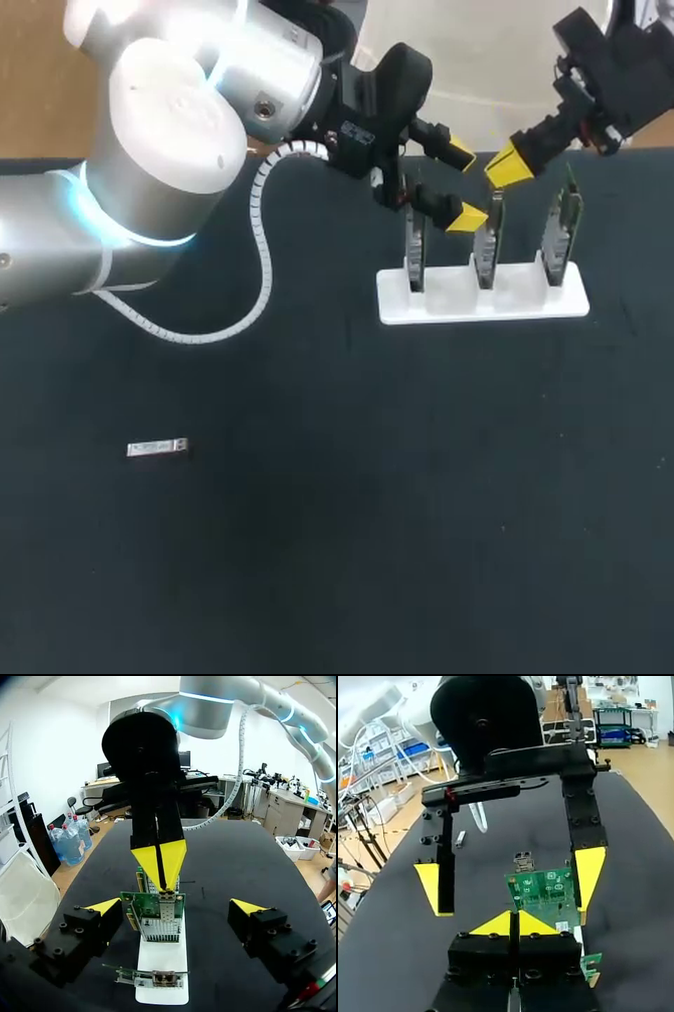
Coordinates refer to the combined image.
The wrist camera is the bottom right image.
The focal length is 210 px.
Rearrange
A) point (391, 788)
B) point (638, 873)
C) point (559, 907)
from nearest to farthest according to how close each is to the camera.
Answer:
point (559, 907), point (638, 873), point (391, 788)

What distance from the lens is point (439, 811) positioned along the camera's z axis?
0.16 m

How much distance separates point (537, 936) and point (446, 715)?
0.439ft

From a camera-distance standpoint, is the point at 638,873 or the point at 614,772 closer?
the point at 638,873

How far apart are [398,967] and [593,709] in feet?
12.95

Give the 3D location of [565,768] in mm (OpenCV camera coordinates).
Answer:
(41, -52, 136)

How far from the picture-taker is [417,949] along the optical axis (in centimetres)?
28.9

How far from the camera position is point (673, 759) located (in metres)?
2.40

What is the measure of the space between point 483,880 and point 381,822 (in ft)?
9.71

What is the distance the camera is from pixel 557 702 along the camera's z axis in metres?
2.56

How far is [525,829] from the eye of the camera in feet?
1.56

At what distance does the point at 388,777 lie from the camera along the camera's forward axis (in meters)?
4.15

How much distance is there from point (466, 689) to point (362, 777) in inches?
133.22

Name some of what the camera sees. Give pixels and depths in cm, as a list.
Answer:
- card [543,889]: 17.7 cm

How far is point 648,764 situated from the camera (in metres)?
2.34

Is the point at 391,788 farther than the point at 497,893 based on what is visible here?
Yes

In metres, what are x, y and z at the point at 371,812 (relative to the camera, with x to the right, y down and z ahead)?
(-2.062, -0.460, 2.755)

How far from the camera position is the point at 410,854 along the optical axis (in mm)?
506
